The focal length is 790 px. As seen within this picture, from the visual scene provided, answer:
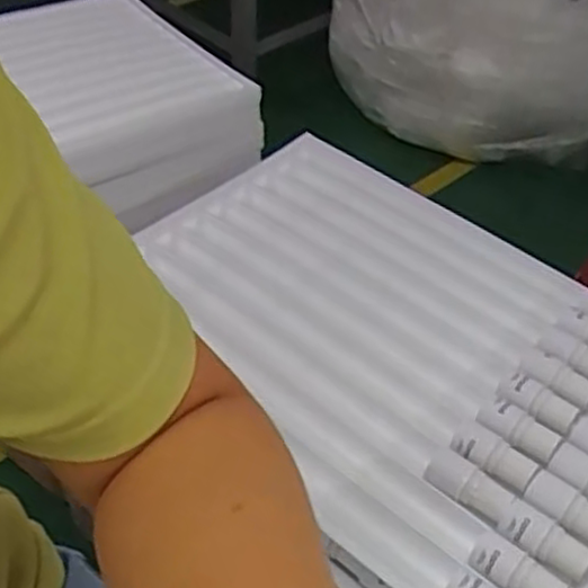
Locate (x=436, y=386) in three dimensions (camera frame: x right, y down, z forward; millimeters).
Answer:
(104, 68, 566)

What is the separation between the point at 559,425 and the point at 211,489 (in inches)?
13.55

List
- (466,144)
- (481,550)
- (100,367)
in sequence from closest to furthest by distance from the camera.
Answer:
(100,367) → (481,550) → (466,144)

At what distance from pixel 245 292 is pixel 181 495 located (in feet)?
1.307

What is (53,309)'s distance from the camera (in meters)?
0.249

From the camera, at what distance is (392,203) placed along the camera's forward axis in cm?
72.7

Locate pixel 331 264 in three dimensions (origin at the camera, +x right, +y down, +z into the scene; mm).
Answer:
(32, -25, 665)

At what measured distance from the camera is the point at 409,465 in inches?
20.34

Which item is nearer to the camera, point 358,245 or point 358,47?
point 358,245

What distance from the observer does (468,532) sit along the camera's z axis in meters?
0.481

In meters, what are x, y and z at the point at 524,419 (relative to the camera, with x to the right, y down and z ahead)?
(0.157, 0.085, 0.525)

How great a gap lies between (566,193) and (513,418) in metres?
1.191

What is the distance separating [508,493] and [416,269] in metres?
0.230

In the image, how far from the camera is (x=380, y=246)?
2.240ft

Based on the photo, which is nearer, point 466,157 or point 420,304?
point 420,304

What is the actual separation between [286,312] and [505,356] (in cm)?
17.2

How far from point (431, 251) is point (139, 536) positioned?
0.489 m

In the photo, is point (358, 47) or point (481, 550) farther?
point (358, 47)

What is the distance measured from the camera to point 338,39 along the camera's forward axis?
5.651ft

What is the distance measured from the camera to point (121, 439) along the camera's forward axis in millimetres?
271

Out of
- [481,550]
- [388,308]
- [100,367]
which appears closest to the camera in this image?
[100,367]

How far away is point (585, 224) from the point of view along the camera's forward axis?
5.187 ft

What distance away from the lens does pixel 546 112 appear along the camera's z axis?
150.8 cm
